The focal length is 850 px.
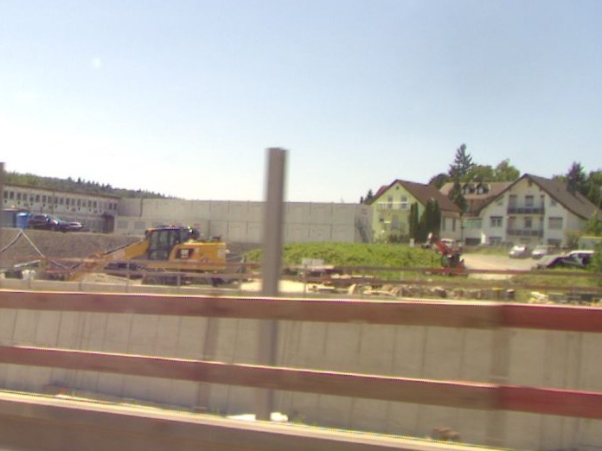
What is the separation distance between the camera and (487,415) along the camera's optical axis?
31.5 metres

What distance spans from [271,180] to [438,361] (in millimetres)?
21747

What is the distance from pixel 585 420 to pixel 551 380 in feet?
4.99

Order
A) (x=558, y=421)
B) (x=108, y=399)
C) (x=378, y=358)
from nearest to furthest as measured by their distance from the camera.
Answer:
(x=558, y=421), (x=378, y=358), (x=108, y=399)

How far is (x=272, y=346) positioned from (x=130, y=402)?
978 inches

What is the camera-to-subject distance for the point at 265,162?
11808mm

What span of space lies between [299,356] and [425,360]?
467 centimetres

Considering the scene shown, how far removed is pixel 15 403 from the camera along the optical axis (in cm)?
3607

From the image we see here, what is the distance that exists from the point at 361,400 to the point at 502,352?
27.8 m

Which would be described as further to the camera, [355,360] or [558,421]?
[355,360]

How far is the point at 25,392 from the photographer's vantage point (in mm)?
37271

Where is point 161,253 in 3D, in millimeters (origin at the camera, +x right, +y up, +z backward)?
(-6793, -1326, -40909)

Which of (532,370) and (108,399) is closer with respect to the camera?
(532,370)

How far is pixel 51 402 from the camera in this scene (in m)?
35.5

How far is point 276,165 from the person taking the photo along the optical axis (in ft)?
39.2

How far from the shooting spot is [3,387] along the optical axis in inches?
1494

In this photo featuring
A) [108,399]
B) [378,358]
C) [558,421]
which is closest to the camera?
[558,421]

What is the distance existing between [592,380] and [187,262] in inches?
696

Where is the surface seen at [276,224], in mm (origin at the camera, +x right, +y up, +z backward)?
(-374, 10, -11929)

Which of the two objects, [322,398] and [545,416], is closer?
[545,416]

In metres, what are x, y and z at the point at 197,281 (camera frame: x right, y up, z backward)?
(-4.90, -2.53, -40.05)

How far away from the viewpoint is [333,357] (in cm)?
3361

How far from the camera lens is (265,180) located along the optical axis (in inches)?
466
